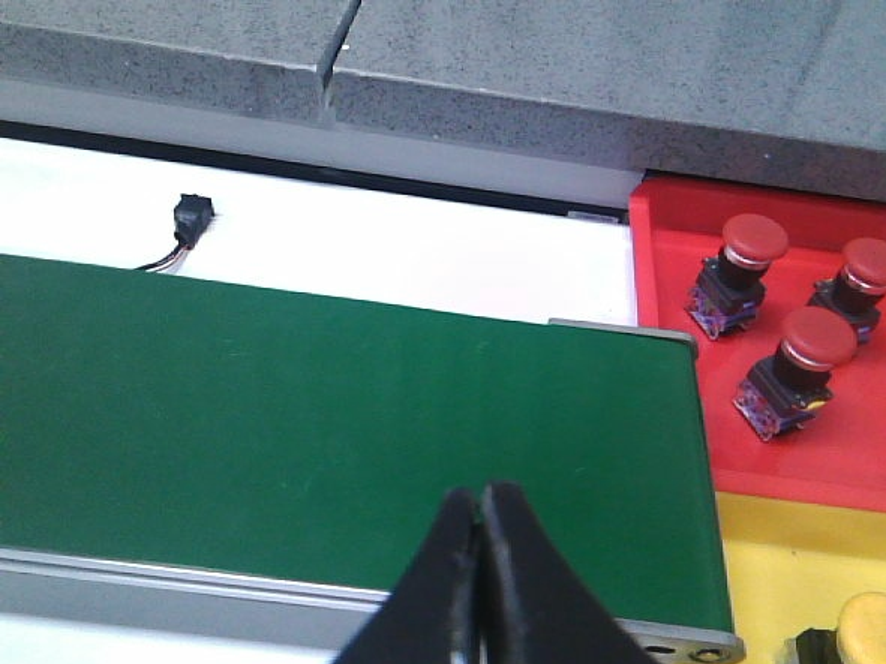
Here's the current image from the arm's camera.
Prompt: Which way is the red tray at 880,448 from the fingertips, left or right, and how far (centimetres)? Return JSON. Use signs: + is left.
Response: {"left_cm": -22.8}

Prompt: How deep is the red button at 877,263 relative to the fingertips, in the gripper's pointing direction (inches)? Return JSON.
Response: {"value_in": 12.4}

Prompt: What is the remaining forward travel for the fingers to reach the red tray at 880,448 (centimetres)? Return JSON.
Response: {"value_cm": 28.4}

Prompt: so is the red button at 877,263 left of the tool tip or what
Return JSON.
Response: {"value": false}

